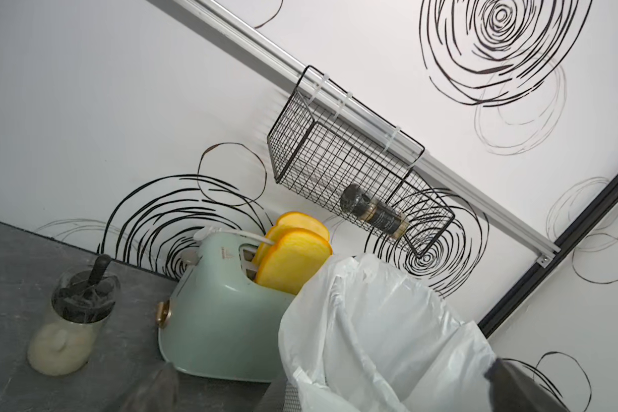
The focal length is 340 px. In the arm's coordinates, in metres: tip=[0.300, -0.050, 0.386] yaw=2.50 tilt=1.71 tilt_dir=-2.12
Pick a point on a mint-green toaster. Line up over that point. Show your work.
Mint-green toaster: pixel (220, 316)
Going straight down, the gripper lands: below the picture
Error right in the picture ≈ -0.002 m
Error up in the picture ≈ 0.297 m
Picture right, in the arm's axes = (cos(yaw), sin(yaw)) = (cos(2.50), sin(2.50)) = (-0.801, 0.598)
Picture up, in the arm's axes = (-sin(yaw), cos(yaw)) = (-0.598, -0.801)
Move = error right × picture right + error up × picture up = -0.002 × (-0.801, 0.598) + 0.297 × (-0.598, -0.801) = (-0.176, -0.239) m
Target = tip + move = (0.300, -0.050) + (-0.176, -0.239) = (0.124, -0.289) m
Distance to move = √((-0.176)² + (-0.239)²) = 0.297 m
Lined up already (within 0.02 m)? 0.297 ≥ 0.02, so no
